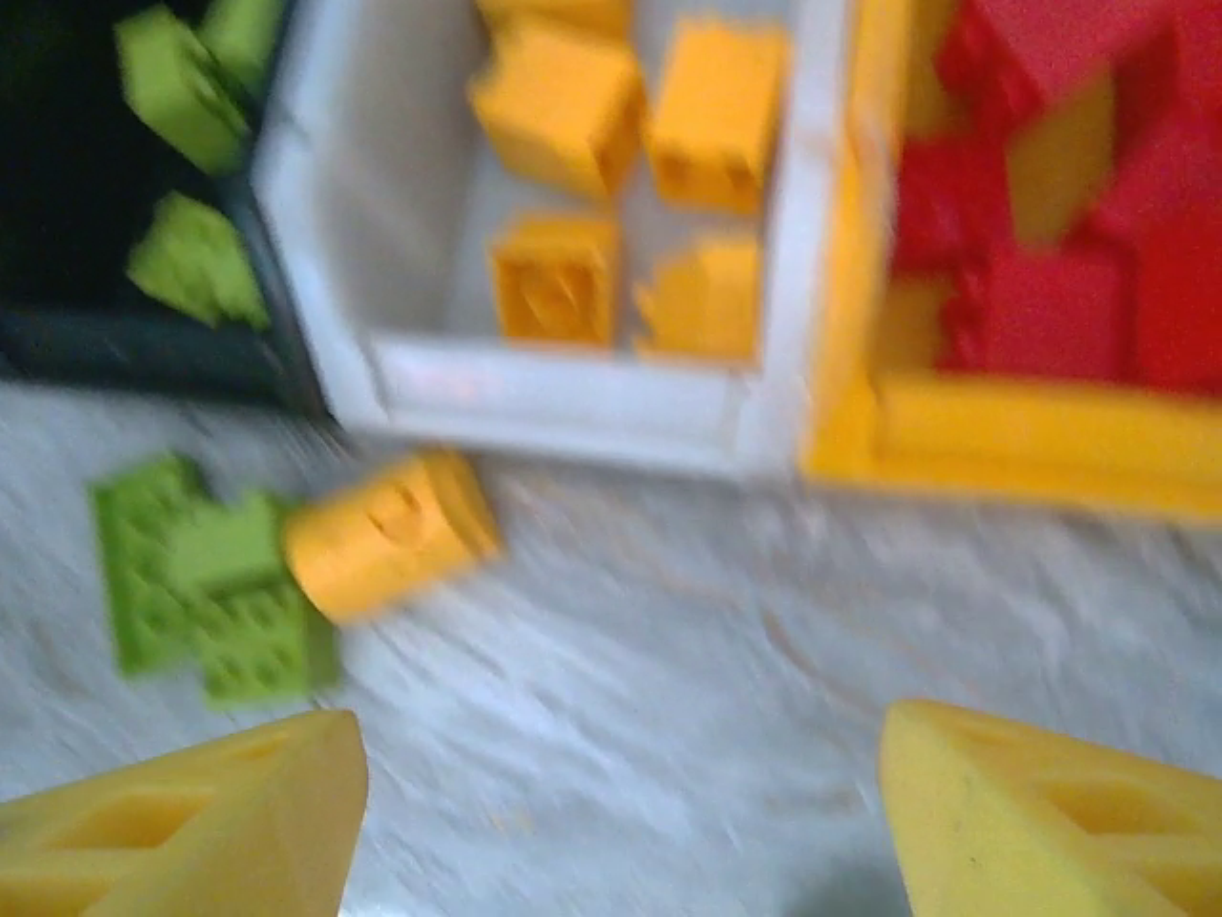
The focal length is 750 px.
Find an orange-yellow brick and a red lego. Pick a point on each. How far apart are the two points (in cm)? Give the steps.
Orange-yellow brick: pixel (558, 100), depth ≈ 20.5 cm
Red lego: pixel (951, 218), depth ≈ 18.9 cm
Difference in the image plane ≈ 10.8 cm
Depth difference = 20.5 − 18.9 = 1.6 cm
Distance = √(difference in the image plane² + depth difference²) = √(10.8² + 1.6²) = 10.9 cm
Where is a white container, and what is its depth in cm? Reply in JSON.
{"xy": [384, 190], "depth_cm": 19.0}
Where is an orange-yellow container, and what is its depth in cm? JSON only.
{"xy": [898, 425], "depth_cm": 16.2}
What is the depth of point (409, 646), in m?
0.217
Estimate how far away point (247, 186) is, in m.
0.163
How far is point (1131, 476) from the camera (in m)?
0.157
